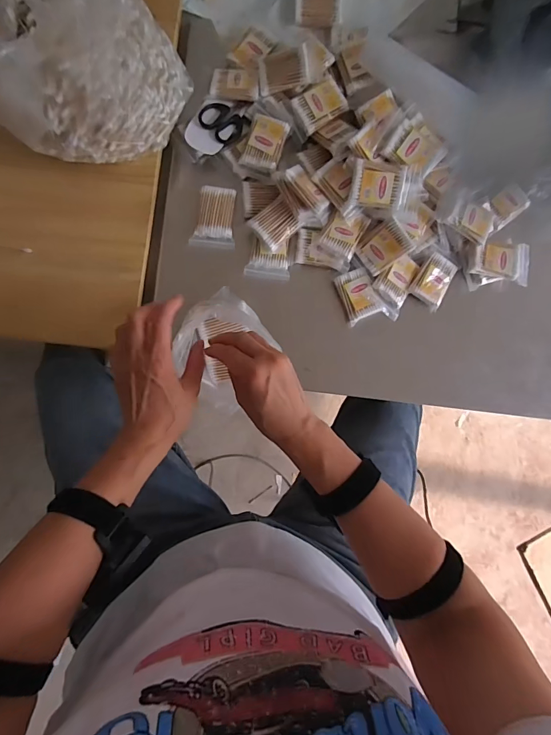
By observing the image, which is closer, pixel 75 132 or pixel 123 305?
pixel 75 132

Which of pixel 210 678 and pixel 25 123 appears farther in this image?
pixel 25 123

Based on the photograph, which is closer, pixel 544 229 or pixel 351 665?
pixel 351 665

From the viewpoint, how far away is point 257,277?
57.4 cm

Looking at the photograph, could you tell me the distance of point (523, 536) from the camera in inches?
40.76

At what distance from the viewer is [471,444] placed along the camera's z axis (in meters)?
1.044

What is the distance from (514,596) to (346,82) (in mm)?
1219

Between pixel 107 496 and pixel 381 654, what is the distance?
0.233 meters

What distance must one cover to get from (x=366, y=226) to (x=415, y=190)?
0.261ft

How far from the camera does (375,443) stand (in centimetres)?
56.9

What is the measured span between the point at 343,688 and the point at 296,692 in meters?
0.027

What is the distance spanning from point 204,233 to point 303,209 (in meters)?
0.145

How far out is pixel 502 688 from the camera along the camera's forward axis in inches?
10.05

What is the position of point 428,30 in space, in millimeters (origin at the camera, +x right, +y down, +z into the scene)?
(248, -546, 621)

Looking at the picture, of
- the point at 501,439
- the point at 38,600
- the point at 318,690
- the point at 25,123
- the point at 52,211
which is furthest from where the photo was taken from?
the point at 501,439

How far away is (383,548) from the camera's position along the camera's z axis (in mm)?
332

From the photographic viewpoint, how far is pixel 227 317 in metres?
0.500

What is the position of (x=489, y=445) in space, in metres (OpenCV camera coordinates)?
(0.567, 0.204, 1.046)

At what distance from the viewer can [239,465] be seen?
3.220 ft

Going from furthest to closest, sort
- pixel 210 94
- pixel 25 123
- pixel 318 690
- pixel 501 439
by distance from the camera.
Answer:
pixel 501 439
pixel 210 94
pixel 25 123
pixel 318 690

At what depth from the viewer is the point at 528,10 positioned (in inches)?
19.94

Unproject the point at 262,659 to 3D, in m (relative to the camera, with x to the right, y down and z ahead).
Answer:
(-0.008, 0.191, 0.262)

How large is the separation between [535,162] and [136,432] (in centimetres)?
68.0
